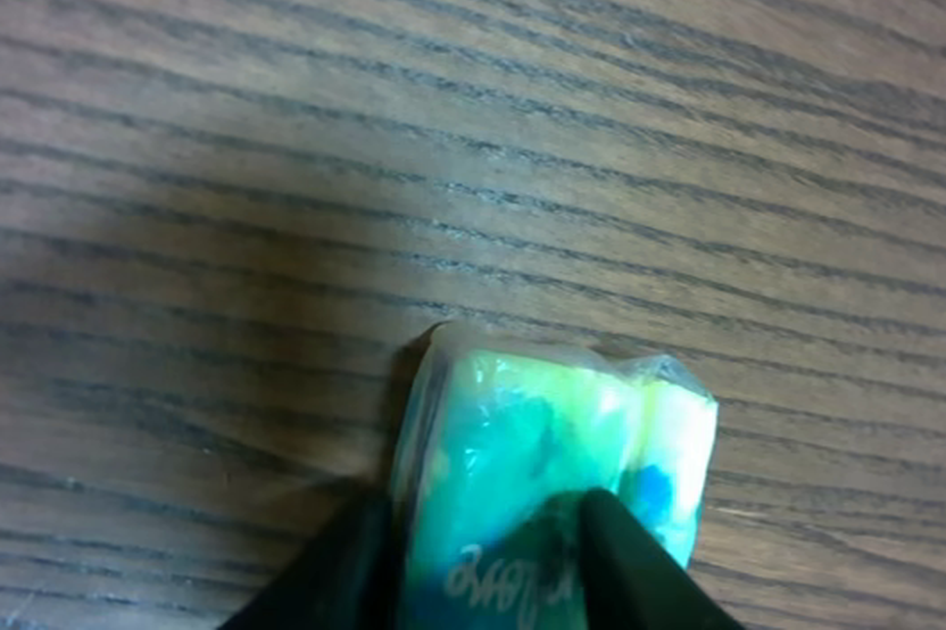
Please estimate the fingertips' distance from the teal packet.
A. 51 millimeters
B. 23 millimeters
B
